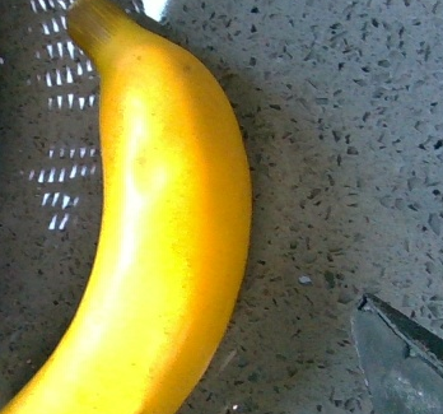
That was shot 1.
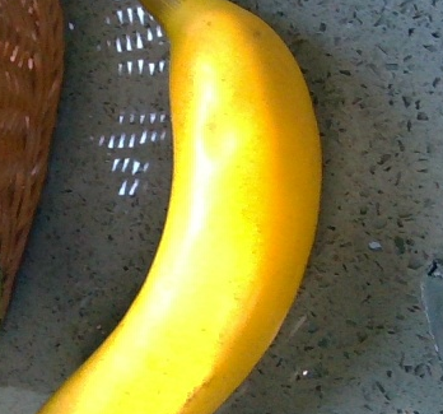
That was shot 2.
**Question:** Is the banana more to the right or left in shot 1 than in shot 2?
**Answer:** left

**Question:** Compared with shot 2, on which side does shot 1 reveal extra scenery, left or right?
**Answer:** right

